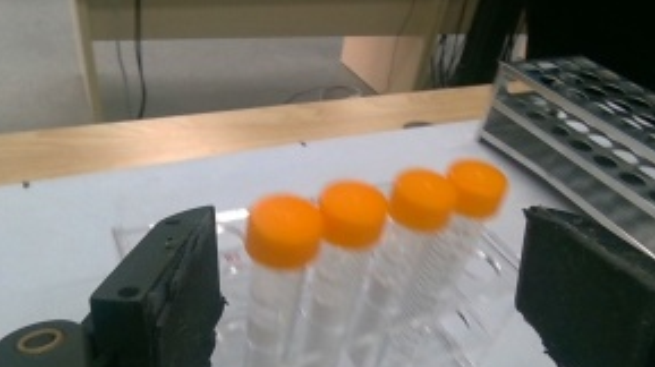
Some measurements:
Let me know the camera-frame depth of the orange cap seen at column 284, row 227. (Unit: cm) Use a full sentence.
The orange cap seen at column 284, row 227 sits 13.0 cm from the camera.
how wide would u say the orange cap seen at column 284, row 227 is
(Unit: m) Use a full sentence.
To grasp the orange cap seen at column 284, row 227, the gripper must open about 0.019 m.
